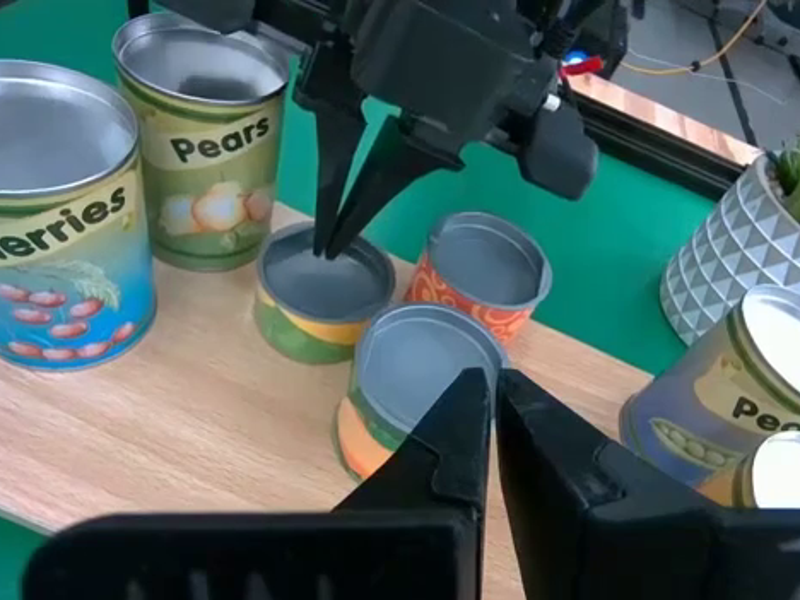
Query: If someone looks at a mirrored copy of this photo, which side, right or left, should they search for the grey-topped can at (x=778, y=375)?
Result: Left.
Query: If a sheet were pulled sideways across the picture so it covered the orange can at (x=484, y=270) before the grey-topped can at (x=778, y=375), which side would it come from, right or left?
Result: Left.
